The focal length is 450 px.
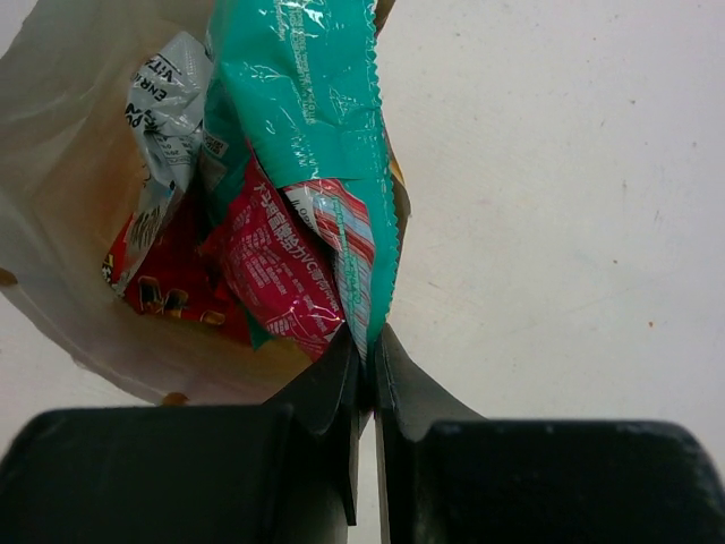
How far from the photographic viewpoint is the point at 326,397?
8.4 centimetres

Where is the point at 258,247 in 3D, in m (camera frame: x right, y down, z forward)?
(-0.038, -0.011, 0.149)

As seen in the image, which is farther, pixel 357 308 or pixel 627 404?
pixel 627 404

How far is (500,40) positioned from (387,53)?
4.08 inches

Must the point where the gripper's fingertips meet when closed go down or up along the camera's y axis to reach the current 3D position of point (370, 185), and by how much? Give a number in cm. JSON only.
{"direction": "up", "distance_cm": 4.1}

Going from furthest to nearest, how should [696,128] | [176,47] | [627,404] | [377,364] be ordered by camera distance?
[696,128] > [627,404] > [176,47] > [377,364]

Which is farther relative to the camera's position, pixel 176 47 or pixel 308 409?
pixel 176 47

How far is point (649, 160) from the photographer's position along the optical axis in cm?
40.7

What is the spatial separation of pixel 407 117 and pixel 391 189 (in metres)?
0.273

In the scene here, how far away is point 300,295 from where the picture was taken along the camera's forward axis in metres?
0.149

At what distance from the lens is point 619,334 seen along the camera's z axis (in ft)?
1.270

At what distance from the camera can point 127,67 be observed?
6.62 inches

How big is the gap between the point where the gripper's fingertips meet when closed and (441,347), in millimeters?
216

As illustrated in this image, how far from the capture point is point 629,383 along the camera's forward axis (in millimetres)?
386

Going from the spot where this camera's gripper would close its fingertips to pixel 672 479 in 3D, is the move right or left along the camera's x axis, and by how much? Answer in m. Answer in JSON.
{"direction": "right", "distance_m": 0.022}

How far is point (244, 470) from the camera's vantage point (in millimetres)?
31

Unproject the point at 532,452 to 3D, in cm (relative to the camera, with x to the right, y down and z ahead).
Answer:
(1.2, 1.3, 3.2)

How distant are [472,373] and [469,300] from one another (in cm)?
5.8

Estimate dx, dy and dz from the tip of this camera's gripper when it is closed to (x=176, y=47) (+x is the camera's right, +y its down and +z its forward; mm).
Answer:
(-67, -99, 4)

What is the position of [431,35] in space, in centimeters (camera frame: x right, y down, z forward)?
(5.0, -20.4, 37.2)

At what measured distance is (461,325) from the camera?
0.359 meters

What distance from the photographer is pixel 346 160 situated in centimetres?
10.7

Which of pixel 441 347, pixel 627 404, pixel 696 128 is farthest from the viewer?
pixel 696 128

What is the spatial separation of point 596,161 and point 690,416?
0.801 feet

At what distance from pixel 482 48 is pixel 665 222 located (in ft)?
0.755

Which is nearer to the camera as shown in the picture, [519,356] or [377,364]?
[377,364]
